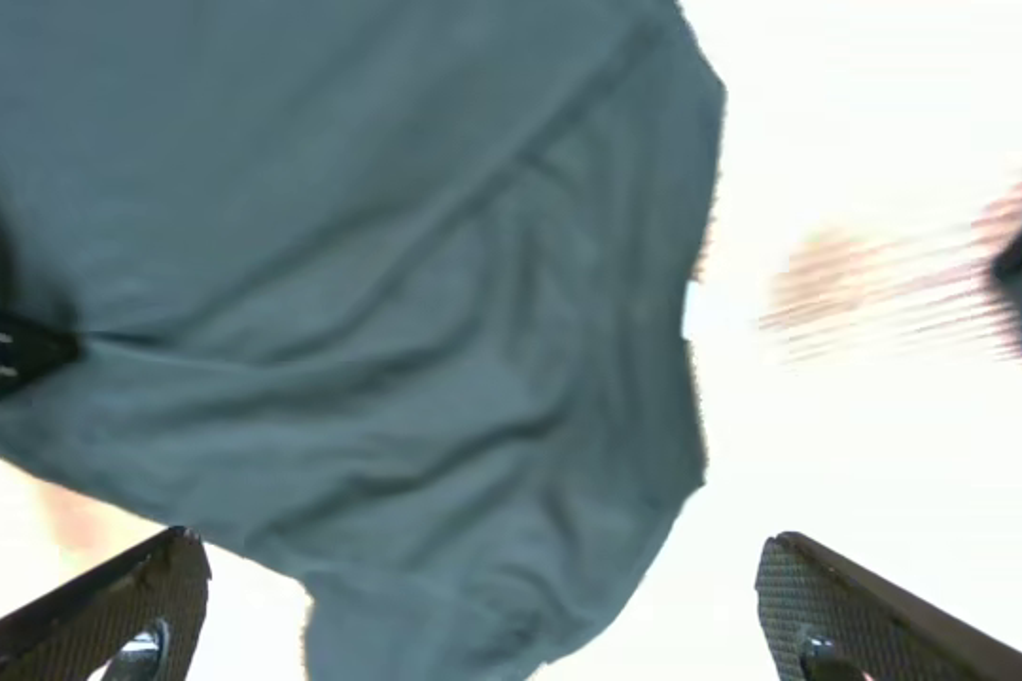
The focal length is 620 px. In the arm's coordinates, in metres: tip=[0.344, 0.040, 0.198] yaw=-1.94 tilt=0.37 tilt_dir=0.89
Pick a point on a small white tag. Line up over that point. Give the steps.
Small white tag: at (691, 311)
Going straight down, the gripper lands at: (644, 281)
Offset right in the image ~ 0.023 m
Offset up in the image ~ -0.012 m
Image right, in the arm's axes = (cos(yaw), sin(yaw)) = (cos(-1.94), sin(-1.94)) = (-0.361, -0.933)
Image up, in the arm's axes = (-sin(yaw), cos(yaw)) = (0.933, -0.361)
Move = offset right * image right + offset up * image up = 0.023 * (-0.361, -0.933) + (-0.012) * (0.933, -0.361) = (-0.019, -0.017) m
New position = tip + move = (0.344, 0.040) + (-0.019, -0.017) = (0.325, 0.023) m
Distance to move = sqrt((-0.019)**2 + (-0.017)**2) = 0.025 m
Already lined up (within 0.02 m)? 0.025 >= 0.02, so no
